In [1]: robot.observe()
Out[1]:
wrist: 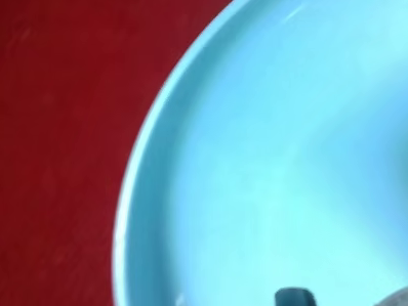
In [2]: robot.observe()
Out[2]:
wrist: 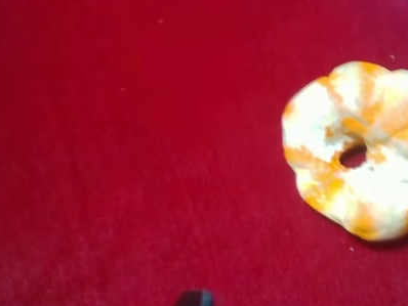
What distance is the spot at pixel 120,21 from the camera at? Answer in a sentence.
The camera sees the spot at pixel 120,21 at a depth of 16.6 inches.

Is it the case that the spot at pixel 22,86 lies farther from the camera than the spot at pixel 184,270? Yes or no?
yes

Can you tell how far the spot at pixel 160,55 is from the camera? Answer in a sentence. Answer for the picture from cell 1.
Along the camera's viewing axis, the spot at pixel 160,55 is 8.2 inches out.

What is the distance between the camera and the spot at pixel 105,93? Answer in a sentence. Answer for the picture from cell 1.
The estimated depth of the spot at pixel 105,93 from the camera is 8.4 inches.

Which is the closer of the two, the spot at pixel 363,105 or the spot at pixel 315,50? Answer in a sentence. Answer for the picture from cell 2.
Checking the spot at pixel 363,105 against the spot at pixel 315,50, the one with less depth is the spot at pixel 363,105.

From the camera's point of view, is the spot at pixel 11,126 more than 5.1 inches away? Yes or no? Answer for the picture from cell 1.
yes

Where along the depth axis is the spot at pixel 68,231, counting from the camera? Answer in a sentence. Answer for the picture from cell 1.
Measured from the camera, the spot at pixel 68,231 is 8.7 inches away.

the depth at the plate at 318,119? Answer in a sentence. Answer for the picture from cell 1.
The plate at 318,119 appears at a camera distance of 7.9 inches.

